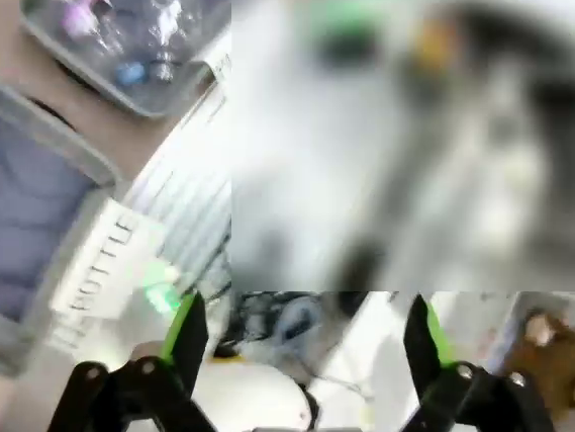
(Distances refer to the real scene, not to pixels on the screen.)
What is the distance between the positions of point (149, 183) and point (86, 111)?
139mm

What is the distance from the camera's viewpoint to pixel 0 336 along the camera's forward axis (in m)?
0.347

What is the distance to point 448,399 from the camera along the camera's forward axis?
0.083 meters

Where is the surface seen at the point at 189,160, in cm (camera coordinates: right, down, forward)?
(-15.0, -8.6, 54.5)

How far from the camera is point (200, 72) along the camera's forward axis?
0.513m

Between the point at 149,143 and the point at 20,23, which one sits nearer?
the point at 20,23

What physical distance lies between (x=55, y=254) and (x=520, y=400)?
0.487 meters

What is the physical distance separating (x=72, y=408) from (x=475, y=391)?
0.114 metres

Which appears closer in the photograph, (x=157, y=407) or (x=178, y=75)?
(x=157, y=407)

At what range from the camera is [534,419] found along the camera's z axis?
0.071 meters

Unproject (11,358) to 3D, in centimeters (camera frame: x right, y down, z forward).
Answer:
(-35.9, 18.7, 35.7)

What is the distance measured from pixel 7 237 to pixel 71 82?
21.0 centimetres

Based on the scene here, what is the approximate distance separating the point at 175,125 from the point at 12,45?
268mm

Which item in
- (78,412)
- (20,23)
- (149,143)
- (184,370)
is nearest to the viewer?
(78,412)

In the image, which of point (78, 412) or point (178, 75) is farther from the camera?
point (178, 75)

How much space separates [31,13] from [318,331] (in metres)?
0.722

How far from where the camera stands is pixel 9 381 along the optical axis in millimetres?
349

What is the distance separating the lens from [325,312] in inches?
28.12

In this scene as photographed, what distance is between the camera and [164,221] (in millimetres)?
524

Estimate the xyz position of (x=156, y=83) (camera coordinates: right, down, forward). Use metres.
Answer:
(-0.177, -0.182, 0.456)

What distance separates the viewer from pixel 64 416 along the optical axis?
0.072 meters

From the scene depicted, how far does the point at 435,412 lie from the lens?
7.9 centimetres

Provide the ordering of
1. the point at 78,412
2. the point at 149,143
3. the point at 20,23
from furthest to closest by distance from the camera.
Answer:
the point at 149,143
the point at 20,23
the point at 78,412
